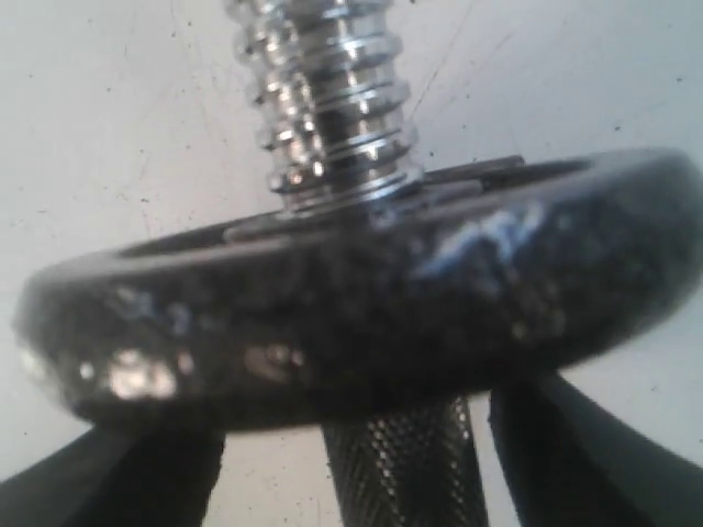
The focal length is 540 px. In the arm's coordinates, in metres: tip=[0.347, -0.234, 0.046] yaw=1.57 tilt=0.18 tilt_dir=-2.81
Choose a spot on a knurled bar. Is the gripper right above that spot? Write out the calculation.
Knurled bar: at (405, 467)
Going straight down, the gripper lands at: (357, 383)
Gap right in the picture ≈ 0.009 m
Gap up in the picture ≈ 0.002 m
Picture right, in the arm's axes = (cos(yaw), sin(yaw)) = (cos(1.57), sin(1.57)) = (0.001, 1.000)
Picture up, in the arm's axes = (-sin(yaw), cos(yaw)) = (-1.000, 0.001)
Move = gap right · picture right + gap up · picture up = 0.009 · (0.001, 1.000) + 0.002 · (-1.000, 0.001) = (-0.002, 0.009) m
New position = tip + move = (0.347, -0.234) + (-0.002, 0.009) = (0.345, -0.225) m
Length of the move = √((-0.002)² + 0.009²) = 0.009 m
Lined up (within 0.02 m)? 0.009 < 0.02, so yes
